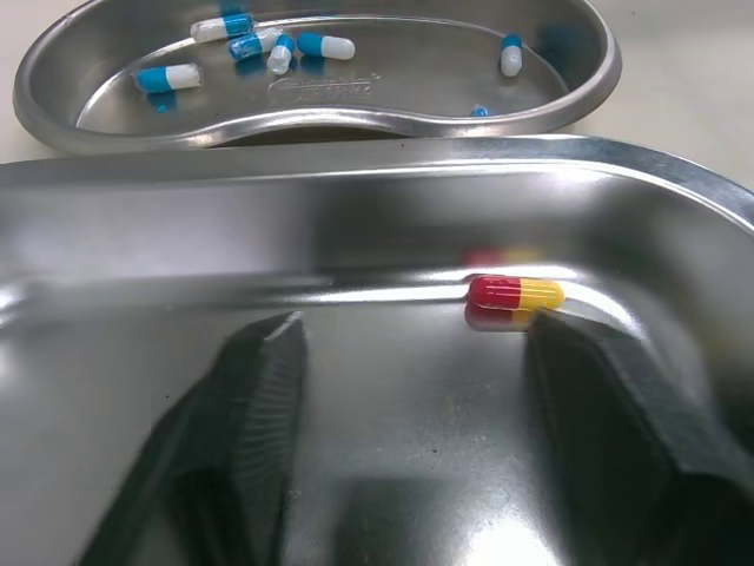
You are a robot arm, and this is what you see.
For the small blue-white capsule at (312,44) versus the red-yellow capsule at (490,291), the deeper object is the small blue-white capsule.
